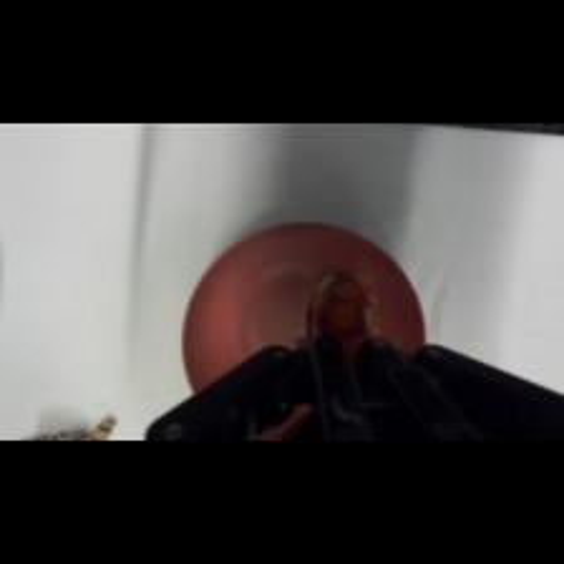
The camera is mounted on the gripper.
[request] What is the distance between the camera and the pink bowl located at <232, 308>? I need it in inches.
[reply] The distance between the camera and the pink bowl located at <232, 308> comes out to 10.5 in.
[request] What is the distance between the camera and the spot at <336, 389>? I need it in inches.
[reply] The distance between the camera and the spot at <336, 389> comes out to 3.5 in.
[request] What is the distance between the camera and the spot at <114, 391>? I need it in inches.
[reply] The distance between the camera and the spot at <114, 391> comes out to 11.1 in.
